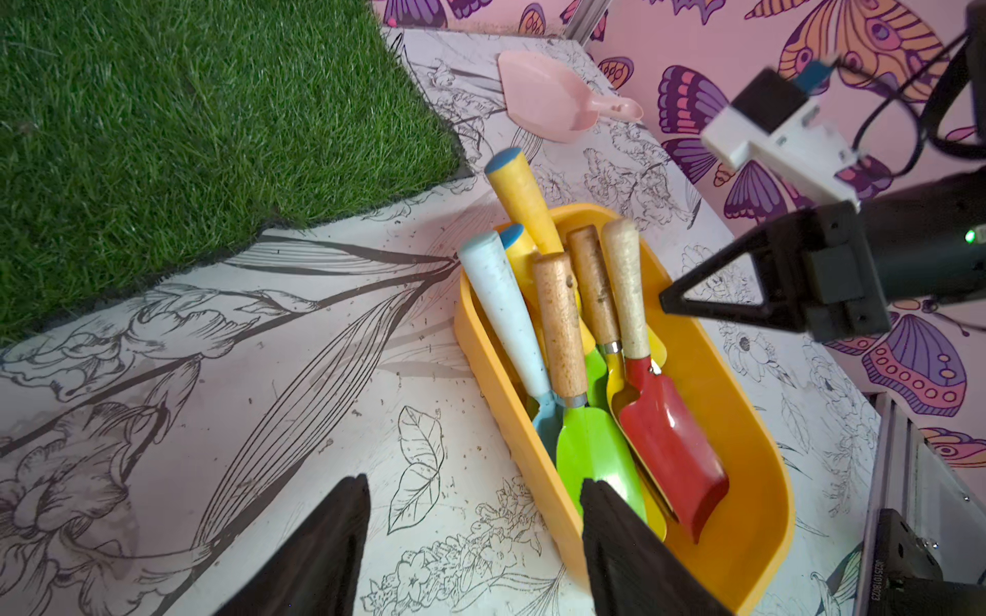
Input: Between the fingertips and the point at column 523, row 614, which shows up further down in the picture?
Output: the point at column 523, row 614
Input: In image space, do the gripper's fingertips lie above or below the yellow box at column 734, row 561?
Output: above
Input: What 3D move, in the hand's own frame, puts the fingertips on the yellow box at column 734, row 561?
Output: right by 145mm, down by 121mm, forward by 49mm
